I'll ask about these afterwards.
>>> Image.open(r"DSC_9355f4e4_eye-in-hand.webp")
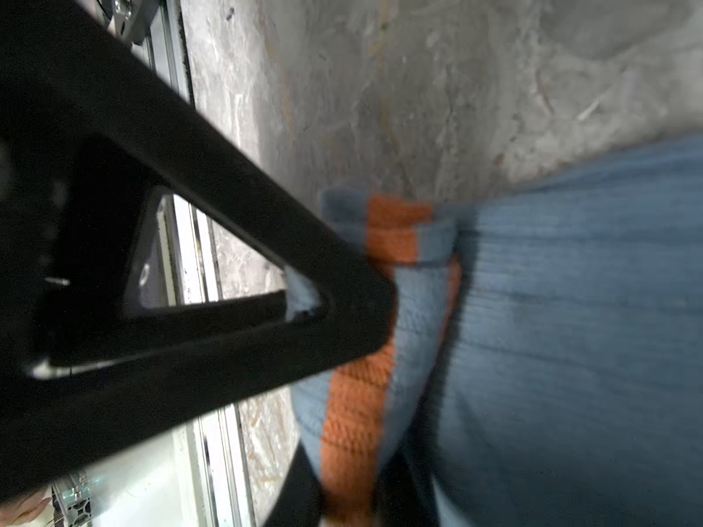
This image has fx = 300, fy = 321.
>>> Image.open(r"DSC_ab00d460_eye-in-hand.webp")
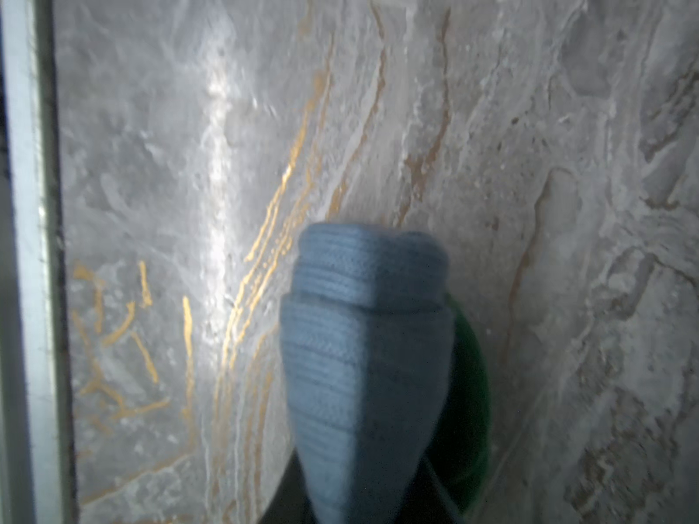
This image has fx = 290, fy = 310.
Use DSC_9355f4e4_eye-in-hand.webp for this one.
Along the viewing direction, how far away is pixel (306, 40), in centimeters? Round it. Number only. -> 11
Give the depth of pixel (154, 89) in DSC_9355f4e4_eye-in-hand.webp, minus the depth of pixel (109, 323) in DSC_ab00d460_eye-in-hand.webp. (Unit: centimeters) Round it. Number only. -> -6
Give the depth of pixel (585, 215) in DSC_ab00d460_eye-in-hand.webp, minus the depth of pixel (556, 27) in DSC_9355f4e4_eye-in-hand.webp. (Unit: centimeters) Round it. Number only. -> 4
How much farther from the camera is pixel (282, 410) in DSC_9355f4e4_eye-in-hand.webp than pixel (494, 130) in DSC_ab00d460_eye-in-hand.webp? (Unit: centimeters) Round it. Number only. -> 3
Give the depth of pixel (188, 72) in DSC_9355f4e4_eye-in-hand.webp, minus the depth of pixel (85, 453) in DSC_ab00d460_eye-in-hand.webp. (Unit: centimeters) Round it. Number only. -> 7
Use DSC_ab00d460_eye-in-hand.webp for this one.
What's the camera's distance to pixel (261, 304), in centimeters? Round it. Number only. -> 10
